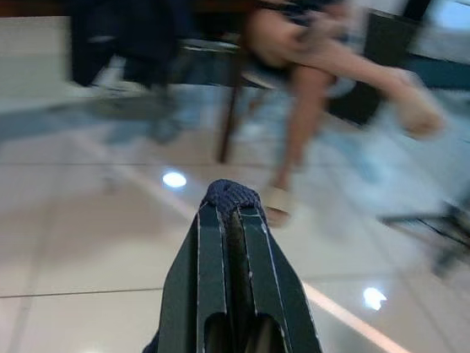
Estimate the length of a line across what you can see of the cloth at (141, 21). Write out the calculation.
Real size ≈ 32.3 cm
Endpoints: (70, 24), (192, 19)
Size in pixels = sqrt((192 - 70)^2 + (24 - 19)^2) = 122 px
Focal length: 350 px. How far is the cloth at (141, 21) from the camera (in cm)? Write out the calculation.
Depth = focal length * real size / size in pixels = 350 * 32.3 / 122 = 92.7 cm
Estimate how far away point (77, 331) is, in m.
0.882
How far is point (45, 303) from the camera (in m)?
0.929
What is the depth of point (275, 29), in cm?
104.8
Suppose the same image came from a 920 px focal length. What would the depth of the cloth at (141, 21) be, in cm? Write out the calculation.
Depth = focal length * real size / size in pixels = 920 * 32.3 / 122 = 243.6 cm
